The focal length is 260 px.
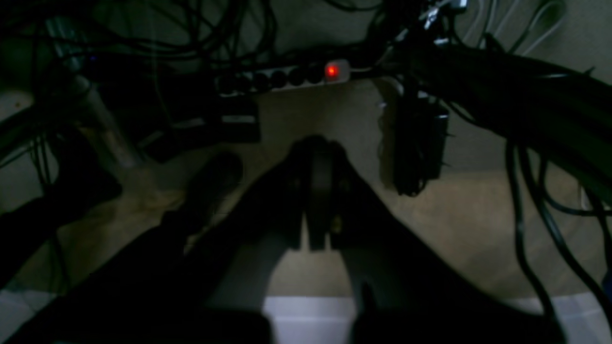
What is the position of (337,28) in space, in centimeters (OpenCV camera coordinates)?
(3.0, -16.5, 29.3)

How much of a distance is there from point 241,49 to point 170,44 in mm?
87

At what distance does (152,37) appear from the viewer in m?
0.31

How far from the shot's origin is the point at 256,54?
1.025ft

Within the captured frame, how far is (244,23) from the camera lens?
0.30 metres

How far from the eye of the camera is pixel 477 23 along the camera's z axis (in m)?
0.28

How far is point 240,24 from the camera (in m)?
0.30

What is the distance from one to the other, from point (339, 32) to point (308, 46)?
0.04m

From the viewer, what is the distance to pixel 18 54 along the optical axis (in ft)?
1.08

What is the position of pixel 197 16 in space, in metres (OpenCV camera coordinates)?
(-0.131, -0.183, 0.297)

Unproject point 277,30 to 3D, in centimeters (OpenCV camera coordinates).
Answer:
(-3.9, -16.6, 29.8)

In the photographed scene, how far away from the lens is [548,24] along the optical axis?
10.79 inches

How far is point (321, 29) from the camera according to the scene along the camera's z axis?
29.5cm

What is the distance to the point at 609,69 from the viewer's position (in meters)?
0.29
